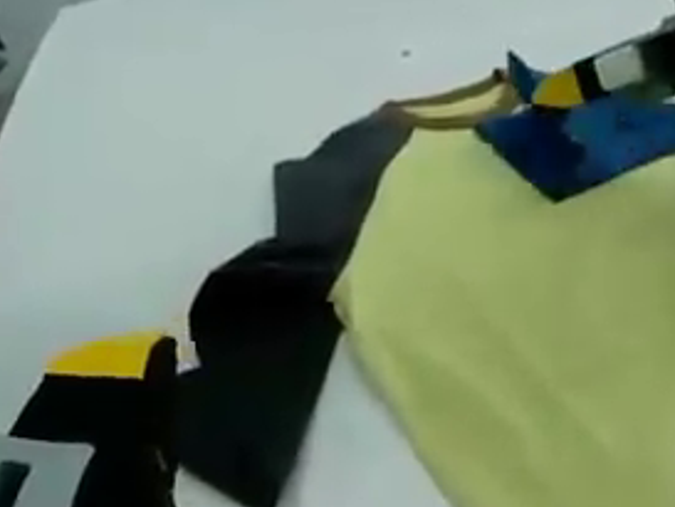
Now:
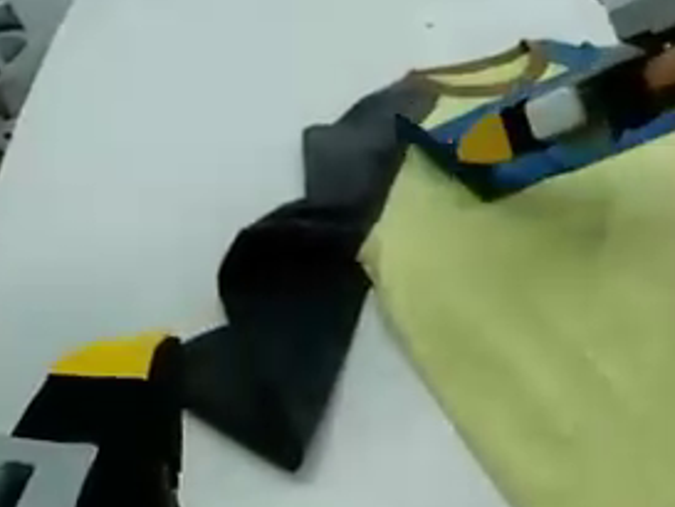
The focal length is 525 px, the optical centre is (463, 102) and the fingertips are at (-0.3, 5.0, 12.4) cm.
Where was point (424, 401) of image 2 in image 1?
[396, 446]
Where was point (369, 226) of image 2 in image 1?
[341, 265]
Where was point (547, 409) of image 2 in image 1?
[524, 449]
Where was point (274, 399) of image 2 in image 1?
[246, 445]
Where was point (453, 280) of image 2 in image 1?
[426, 319]
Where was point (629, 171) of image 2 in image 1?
[608, 204]
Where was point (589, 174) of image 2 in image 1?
[568, 207]
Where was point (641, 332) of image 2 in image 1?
[621, 369]
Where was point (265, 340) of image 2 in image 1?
[237, 384]
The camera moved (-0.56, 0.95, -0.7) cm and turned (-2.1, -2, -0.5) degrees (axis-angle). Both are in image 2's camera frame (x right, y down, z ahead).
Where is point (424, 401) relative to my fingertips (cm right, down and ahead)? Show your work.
Match in image 1: (396, 446)
Lens distortion: too large to triangulate
Depth by eye ≈ 21.6 cm
Right of the camera ≈ -1.9 cm
Down from the camera ≈ 14.0 cm
Offset = (right, down, depth) − fingertips = (-1.9, 14.0, 21.6) − (-0.3, 5.0, 12.4) = (-1.6, 9.0, 9.2) cm
Would closing now pinch that exact spot? no
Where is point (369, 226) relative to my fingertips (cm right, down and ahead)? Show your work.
Match in image 1: (341, 265)
Lens distortion: too large to triangulate
Depth by eye ≈ 29.8 cm
Right of the camera ≈ -5.5 cm
Down from the camera ≈ 7.3 cm
Offset = (right, down, depth) − fingertips = (-5.5, 7.3, 29.8) − (-0.3, 5.0, 12.4) = (-5.2, 2.3, 17.4) cm
Would closing now pinch that exact spot? no
